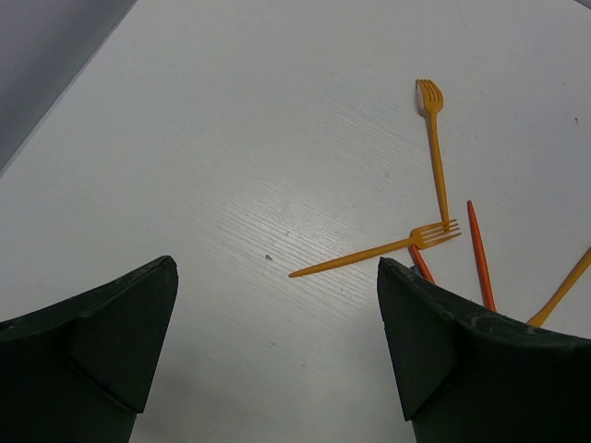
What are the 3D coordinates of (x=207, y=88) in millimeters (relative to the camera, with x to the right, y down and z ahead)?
(-84, -141, 372)

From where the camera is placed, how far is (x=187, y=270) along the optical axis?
1.091 ft

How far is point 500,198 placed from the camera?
393 millimetres

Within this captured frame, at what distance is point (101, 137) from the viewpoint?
34.7 centimetres

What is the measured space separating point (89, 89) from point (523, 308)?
0.493m

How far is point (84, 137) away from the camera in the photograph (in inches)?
13.57

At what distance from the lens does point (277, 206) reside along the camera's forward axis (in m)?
0.356

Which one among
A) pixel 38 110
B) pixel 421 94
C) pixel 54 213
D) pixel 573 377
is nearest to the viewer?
pixel 573 377

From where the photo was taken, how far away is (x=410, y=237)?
36.7 centimetres

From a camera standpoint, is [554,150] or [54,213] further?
[554,150]

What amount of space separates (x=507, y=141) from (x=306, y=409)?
0.360 metres

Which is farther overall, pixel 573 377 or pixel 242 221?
pixel 242 221

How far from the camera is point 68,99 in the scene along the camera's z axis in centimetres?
35.1

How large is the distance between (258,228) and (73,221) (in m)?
0.168

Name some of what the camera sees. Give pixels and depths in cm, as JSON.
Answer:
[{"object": "red utensil", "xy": [478, 254], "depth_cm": 37.4}]

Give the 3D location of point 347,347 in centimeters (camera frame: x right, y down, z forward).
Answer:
(5.5, 11.5, 33.8)

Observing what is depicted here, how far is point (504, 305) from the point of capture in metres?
0.369
